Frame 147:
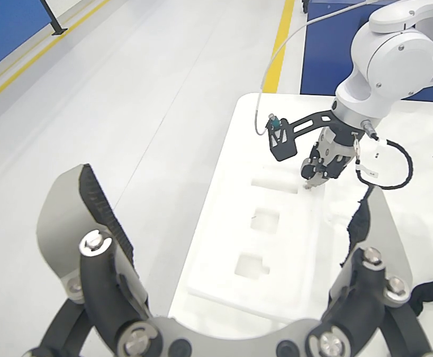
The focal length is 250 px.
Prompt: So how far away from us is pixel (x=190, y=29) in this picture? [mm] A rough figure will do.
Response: Its depth is about 2435 millimetres.

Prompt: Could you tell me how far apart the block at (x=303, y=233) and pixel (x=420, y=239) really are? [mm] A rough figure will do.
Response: 222 millimetres

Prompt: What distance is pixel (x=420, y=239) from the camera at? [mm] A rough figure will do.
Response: Maybe 434 millimetres.

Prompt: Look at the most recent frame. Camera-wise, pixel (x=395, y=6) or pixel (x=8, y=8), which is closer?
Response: I'd say pixel (x=395, y=6).

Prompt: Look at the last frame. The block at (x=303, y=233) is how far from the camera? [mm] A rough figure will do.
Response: I'd say 448 millimetres.

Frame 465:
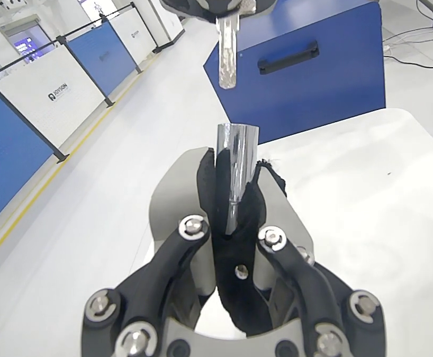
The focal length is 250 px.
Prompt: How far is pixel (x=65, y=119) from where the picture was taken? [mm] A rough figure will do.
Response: It's 3520 millimetres away.

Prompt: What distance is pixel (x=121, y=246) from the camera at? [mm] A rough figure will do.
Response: Looks like 1583 millimetres.

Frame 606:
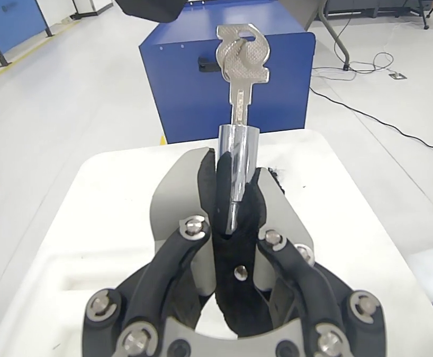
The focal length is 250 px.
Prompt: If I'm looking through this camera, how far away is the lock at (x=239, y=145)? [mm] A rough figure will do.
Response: Somewhere near 116 millimetres.

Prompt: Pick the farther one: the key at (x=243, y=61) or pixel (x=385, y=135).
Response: The farther one is pixel (x=385, y=135).

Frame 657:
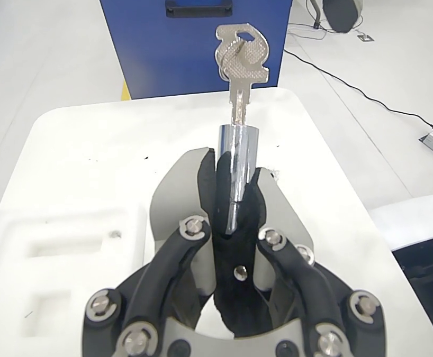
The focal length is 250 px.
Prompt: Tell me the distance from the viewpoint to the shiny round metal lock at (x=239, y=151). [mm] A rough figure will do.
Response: It's 116 millimetres away.

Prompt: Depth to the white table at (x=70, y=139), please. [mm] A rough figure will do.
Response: Approximately 528 millimetres.

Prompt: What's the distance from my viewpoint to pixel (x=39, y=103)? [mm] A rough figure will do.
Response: 1584 millimetres from the camera.

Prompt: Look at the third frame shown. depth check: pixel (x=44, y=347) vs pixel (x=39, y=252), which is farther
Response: pixel (x=39, y=252)

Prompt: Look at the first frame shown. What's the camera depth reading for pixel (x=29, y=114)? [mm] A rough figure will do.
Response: 2003 millimetres.

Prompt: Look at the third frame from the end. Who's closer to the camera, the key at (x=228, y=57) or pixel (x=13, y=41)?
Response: The key at (x=228, y=57), by the look of it.

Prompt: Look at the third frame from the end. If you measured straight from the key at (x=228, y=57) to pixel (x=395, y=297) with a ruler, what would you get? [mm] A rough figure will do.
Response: Roughly 348 millimetres.

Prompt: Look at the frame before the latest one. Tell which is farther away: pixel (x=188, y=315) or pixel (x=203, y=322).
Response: Pixel (x=203, y=322) is further away.

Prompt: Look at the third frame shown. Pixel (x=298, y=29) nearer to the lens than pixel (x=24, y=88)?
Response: Yes

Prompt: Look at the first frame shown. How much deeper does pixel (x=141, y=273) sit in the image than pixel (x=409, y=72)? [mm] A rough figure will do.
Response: Pixel (x=141, y=273) sits 847 millimetres further back.

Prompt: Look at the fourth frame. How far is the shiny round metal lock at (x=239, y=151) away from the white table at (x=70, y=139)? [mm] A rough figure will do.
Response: Estimated: 516 millimetres.

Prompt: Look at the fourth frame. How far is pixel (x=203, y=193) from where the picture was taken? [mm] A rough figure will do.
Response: Maybe 103 millimetres.

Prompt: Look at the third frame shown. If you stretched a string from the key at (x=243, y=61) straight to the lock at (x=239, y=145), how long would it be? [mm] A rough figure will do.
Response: It's about 43 millimetres.

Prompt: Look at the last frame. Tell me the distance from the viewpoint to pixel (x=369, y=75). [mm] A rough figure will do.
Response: Looks like 1775 millimetres.

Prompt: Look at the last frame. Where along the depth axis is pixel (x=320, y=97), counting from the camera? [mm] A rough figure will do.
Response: Approximately 1609 millimetres.

